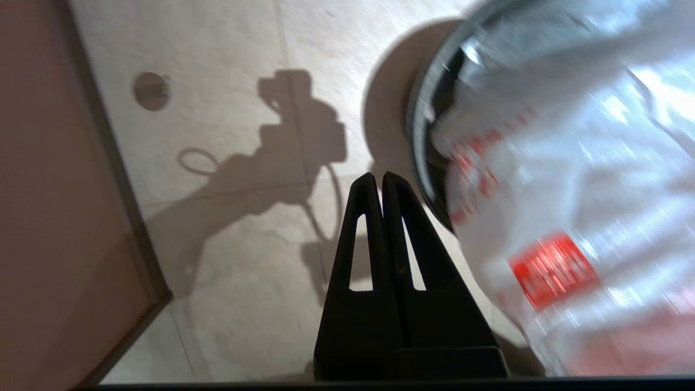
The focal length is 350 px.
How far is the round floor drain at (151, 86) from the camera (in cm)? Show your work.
Physical size ≈ 5.7 cm
Endpoints: (151, 73), (151, 110)
Apparent size = 110 − 73 = 37 px
Distance from the camera = focal length × physical size ÷ apparent size = 350 × 5.7 ÷ 37 = 53.9 cm
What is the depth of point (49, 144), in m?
0.444
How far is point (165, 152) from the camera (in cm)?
58.4
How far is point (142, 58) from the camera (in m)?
0.542
